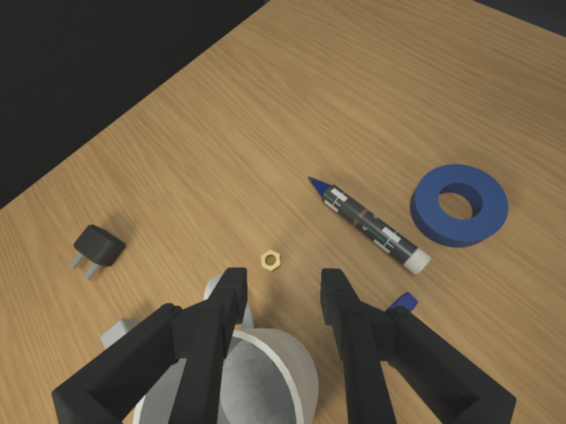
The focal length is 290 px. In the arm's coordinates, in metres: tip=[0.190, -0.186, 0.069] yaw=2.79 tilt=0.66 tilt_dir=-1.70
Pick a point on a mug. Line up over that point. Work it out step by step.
Mug: at (248, 380)
Where the gripper would land if lowered straight down: (307, 303)
Error right in the picture: about -0.045 m
Error up in the picture: about -0.056 m
Picture right, in the arm's axes = (cos(yaw), sin(yaw)) = (cos(2.79), sin(2.79)) = (-0.939, 0.344)
Picture up, in the arm's axes = (-sin(yaw), cos(yaw)) = (-0.344, -0.939)
Move = error right * picture right + error up * picture up = -0.045 * (-0.939, 0.344) + (-0.056) * (-0.344, -0.939) = (0.062, 0.037) m
New position = tip + move = (0.190, -0.186) + (0.062, 0.037) = (0.252, -0.149) m
Distance to move = sqrt(0.062^2 + 0.037^2) = 0.072 m
Already lined up (within 0.02 m)? 0.072 >= 0.02, so no
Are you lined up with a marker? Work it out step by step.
Marker: at (372, 226)
Where the gripper would land if lowered straight down: (307, 303)
Error right in the picture: about 0.057 m
Error up in the picture: about 0.059 m
Picture right, in the arm's axes = (cos(yaw), sin(yaw)) = (cos(2.79), sin(2.79)) = (-0.939, 0.344)
Picture up, in the arm's axes = (-sin(yaw), cos(yaw)) = (-0.344, -0.939)
Move = error right * picture right + error up * picture up = 0.057 * (-0.939, 0.344) + 0.059 * (-0.344, -0.939) = (-0.074, -0.036) m
New position = tip + move = (0.190, -0.186) + (-0.074, -0.036) = (0.116, -0.222) m
Distance to move = sqrt((-0.074)^2 + (-0.036)^2) = 0.082 m
Lined up (within 0.02 m)? 0.082 >= 0.02, so no
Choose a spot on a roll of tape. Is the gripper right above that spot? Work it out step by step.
Roll of tape: at (470, 189)
Where the gripper would land if lowered straight down: (307, 303)
Error right in the picture: about 0.137 m
Error up in the picture: about 0.088 m
Picture right, in the arm's axes = (cos(yaw), sin(yaw)) = (cos(2.79), sin(2.79)) = (-0.939, 0.344)
Picture up, in the arm's axes = (-sin(yaw), cos(yaw)) = (-0.344, -0.939)
Move = error right * picture right + error up * picture up = 0.137 * (-0.939, 0.344) + 0.088 * (-0.344, -0.939) = (-0.159, -0.036) m
New position = tip + move = (0.190, -0.186) + (-0.159, -0.036) = (0.031, -0.222) m
Distance to move = sqrt((-0.159)^2 + (-0.036)^2) = 0.163 m
Lined up (within 0.02 m)? 0.163 >= 0.02, so no
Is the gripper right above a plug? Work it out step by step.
Plug: at (96, 249)
Where the gripper would land if lowered straight down: (307, 303)
Error right in the picture: about -0.191 m
Error up in the picture: about 0.047 m
Picture right, in the arm's axes = (cos(yaw), sin(yaw)) = (cos(2.79), sin(2.79)) = (-0.939, 0.344)
Picture up, in the arm's axes = (-sin(yaw), cos(yaw)) = (-0.344, -0.939)
Move = error right * picture right + error up * picture up = -0.191 * (-0.939, 0.344) + 0.047 * (-0.344, -0.939) = (0.163, -0.110) m
New position = tip + move = (0.190, -0.186) + (0.163, -0.110) = (0.353, -0.296) m
Distance to move = sqrt(0.163^2 + (-0.110)^2) = 0.197 m
Lined up (within 0.02 m)? 0.197 >= 0.02, so no
